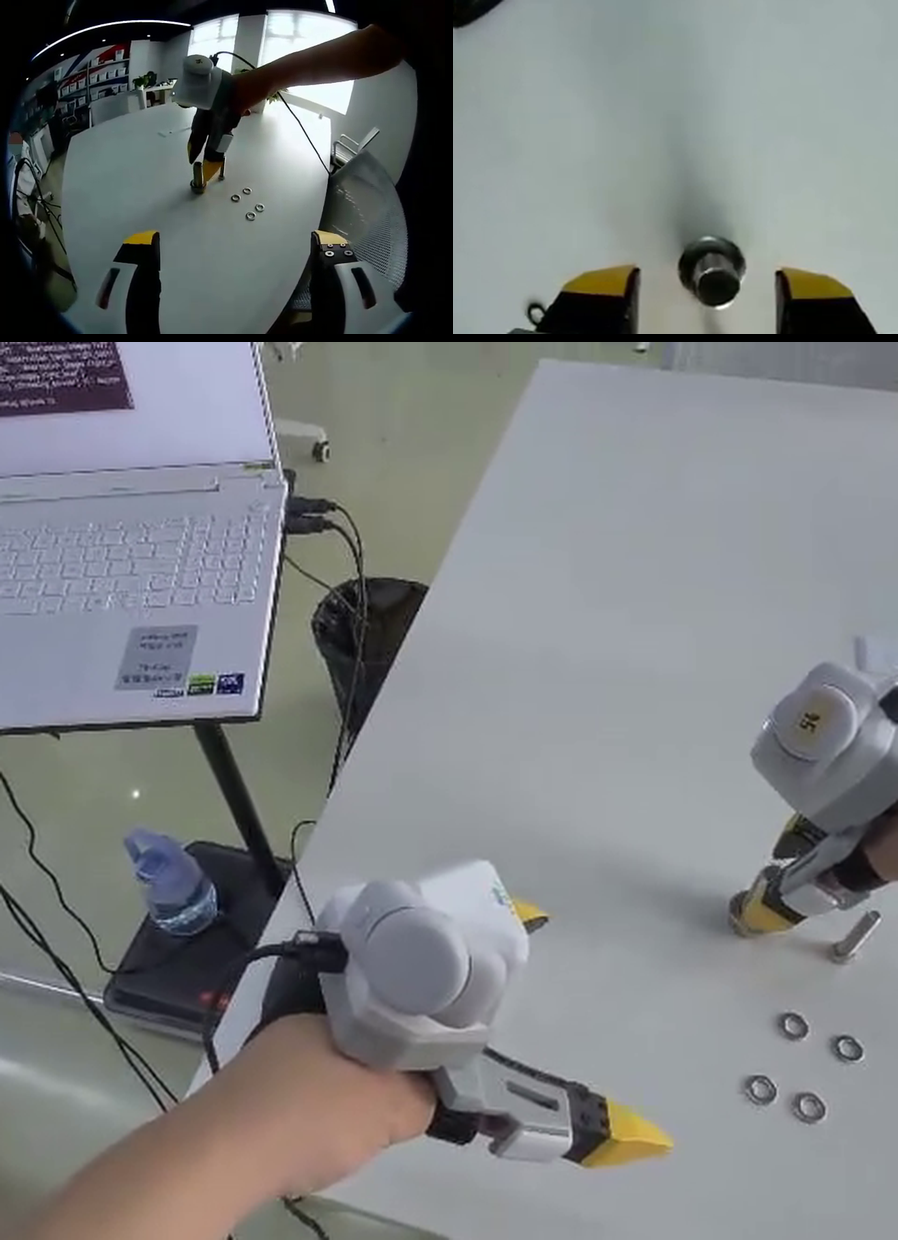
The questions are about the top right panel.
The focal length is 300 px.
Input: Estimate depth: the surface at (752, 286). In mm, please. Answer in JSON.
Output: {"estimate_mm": 167}
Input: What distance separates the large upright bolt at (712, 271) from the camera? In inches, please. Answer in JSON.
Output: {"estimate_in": 4.3}
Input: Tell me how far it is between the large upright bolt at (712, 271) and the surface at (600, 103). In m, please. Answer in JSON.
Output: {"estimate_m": 0.138}
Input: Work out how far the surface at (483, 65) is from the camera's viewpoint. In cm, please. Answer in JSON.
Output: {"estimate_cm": 21.6}
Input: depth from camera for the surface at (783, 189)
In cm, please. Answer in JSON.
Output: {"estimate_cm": 17.7}
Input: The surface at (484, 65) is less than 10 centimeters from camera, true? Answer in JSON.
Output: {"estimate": false}
